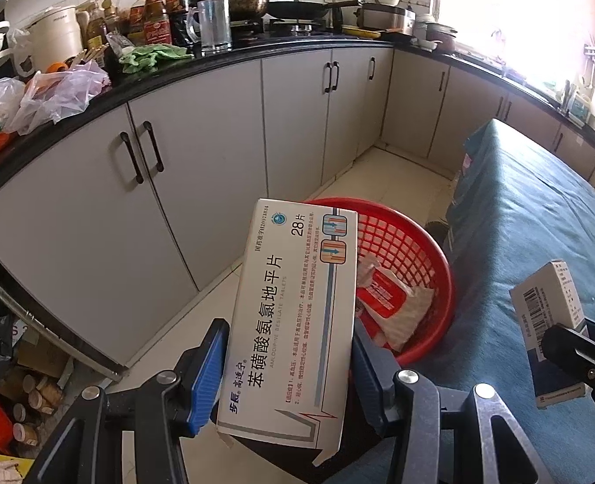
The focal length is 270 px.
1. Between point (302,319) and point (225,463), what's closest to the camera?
Point (302,319).
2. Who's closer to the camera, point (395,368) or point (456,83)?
Point (395,368).
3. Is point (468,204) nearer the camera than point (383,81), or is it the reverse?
Point (468,204).
